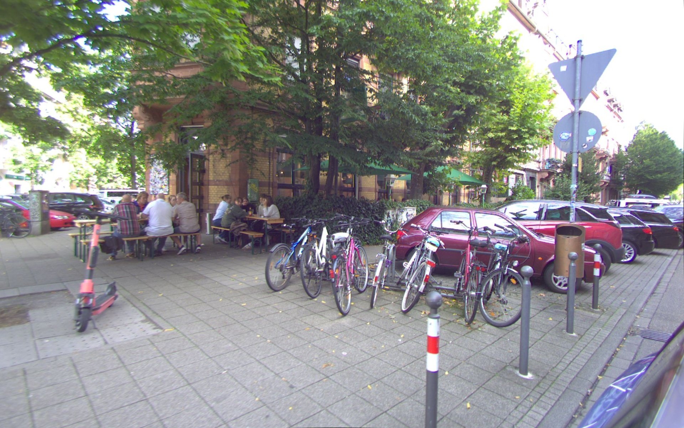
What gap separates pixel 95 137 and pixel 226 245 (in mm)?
29119

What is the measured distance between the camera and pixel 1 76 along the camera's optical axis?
3.73m

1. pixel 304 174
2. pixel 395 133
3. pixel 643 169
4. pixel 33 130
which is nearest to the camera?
pixel 395 133

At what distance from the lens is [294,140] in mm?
7458

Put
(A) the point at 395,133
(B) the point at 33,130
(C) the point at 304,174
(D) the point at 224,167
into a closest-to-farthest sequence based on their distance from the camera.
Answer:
(A) the point at 395,133
(C) the point at 304,174
(D) the point at 224,167
(B) the point at 33,130

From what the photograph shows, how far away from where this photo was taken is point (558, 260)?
4.92 metres

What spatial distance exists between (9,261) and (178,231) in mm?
3043

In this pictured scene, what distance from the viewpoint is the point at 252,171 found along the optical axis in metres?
12.2

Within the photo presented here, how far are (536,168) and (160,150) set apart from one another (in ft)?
106

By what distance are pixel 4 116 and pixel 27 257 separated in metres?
10.0

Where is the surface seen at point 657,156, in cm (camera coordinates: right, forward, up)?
(4373, 4830, 706)

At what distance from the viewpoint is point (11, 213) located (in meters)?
11.0

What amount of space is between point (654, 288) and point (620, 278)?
766 millimetres

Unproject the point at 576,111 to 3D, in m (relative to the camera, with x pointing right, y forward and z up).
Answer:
(3.43, 5.06, 1.36)

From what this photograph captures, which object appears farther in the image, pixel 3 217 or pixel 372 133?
pixel 3 217

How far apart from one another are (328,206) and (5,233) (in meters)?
10.5

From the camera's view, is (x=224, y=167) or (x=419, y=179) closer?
(x=224, y=167)

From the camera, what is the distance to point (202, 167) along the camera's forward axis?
12277mm

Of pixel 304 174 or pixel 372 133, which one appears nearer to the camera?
pixel 372 133

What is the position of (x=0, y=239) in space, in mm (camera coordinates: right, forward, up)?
(-9923, 10419, -845)

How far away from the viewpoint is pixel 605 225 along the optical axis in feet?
25.5

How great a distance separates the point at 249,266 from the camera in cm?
672

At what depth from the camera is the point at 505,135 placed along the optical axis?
677 inches
